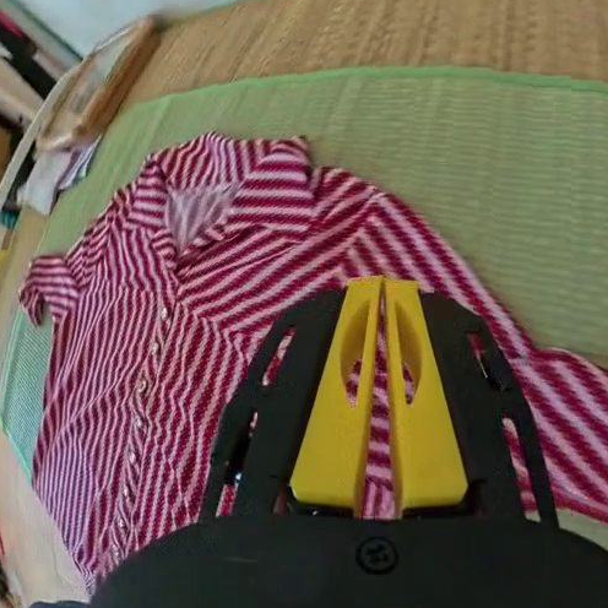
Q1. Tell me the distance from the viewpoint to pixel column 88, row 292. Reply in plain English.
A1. As far as I can tell, pixel column 88, row 292 is 36.3 centimetres from the camera.

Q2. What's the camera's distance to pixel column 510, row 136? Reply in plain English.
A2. From where the picture was taken, pixel column 510, row 136 is about 18.2 centimetres away.

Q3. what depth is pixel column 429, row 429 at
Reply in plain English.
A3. Relative to the camera, pixel column 429, row 429 sits at a depth of 6.7 centimetres.

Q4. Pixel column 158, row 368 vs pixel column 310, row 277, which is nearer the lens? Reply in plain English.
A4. For pixel column 158, row 368 versus pixel column 310, row 277, closer to the camera is pixel column 310, row 277.

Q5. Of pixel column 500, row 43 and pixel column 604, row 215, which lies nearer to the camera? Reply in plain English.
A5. Between pixel column 604, row 215 and pixel column 500, row 43, the nearer to the camera turns out to be pixel column 604, row 215.

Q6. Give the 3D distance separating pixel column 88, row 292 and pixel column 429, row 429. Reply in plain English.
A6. The vector from pixel column 88, row 292 to pixel column 429, row 429 has a length of 40.6 centimetres.

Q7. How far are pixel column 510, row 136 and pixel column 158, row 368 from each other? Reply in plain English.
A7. The 3D distance between pixel column 510, row 136 and pixel column 158, row 368 comes to 32.3 centimetres.

